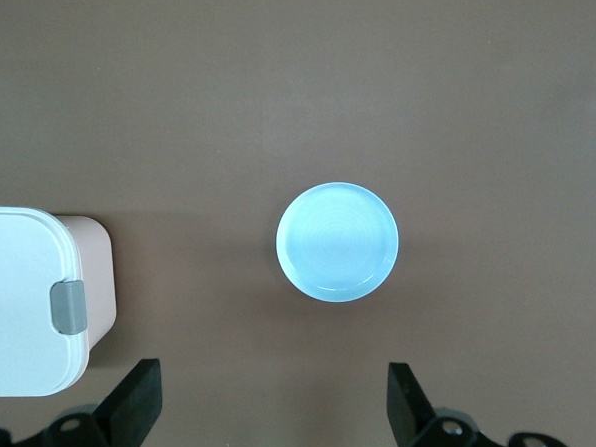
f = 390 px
(1) What forward distance along the approach axis separates the fingertips from the white lidded box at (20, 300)?
Options: 29.7 centimeters | 15.3 centimeters
Solution: 29.7 centimeters
(2) How far apart are the fingertips and the light blue plate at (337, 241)?
Options: 44.3 centimeters | 92.6 centimeters
Solution: 44.3 centimeters
(3) What left-right shift would put the TCP in line with the white lidded box?
Options: 32.8 centimeters left | 32.8 centimeters right
Solution: 32.8 centimeters left
